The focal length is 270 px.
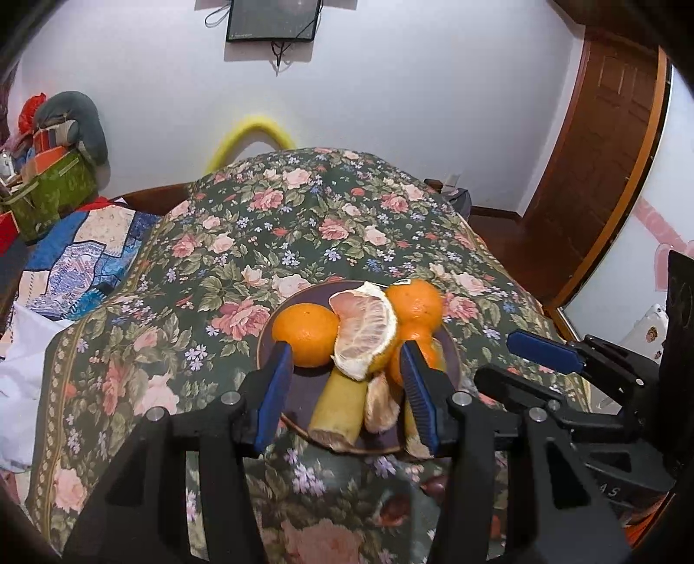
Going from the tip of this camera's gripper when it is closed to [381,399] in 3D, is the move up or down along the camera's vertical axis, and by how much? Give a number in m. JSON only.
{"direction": "down", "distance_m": 0.051}

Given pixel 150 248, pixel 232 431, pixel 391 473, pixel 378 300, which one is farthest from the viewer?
pixel 150 248

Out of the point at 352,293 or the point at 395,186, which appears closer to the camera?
the point at 352,293

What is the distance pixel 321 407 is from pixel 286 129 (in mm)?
1352

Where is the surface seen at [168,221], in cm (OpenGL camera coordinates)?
(-37.0, 12.1, -45.0)

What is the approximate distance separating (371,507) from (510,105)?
81.22 inches

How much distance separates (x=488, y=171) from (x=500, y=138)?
0.28 m

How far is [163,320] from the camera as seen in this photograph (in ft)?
0.71

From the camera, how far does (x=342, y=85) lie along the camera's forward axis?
3.498 feet

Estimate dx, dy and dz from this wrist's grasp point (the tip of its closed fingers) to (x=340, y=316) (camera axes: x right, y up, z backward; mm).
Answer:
(-6, 3, -105)

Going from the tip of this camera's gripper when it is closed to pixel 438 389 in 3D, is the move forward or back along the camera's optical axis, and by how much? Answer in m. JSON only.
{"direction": "back", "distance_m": 0.049}

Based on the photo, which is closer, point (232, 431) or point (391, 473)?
point (232, 431)

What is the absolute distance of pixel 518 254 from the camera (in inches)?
66.13

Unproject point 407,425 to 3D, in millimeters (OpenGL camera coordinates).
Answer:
(43, -105, -169)

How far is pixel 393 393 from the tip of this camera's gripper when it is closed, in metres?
0.09

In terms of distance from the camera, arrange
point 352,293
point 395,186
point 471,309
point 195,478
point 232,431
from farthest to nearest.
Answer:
point 395,186 > point 471,309 > point 352,293 > point 195,478 > point 232,431

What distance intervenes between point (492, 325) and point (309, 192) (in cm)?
36.6

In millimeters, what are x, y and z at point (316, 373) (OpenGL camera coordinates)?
(-28, -84, -230)

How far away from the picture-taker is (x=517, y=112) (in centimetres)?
130.3

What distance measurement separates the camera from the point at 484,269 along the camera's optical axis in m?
0.42

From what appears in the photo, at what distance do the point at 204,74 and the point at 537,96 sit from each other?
2.10 meters

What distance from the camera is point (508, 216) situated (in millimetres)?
2012

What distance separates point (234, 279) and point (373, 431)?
0.23 meters

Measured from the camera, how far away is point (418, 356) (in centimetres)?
10.3

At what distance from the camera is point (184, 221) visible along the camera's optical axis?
17.07 inches

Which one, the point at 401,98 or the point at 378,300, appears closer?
the point at 378,300

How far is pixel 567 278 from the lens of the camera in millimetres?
1510
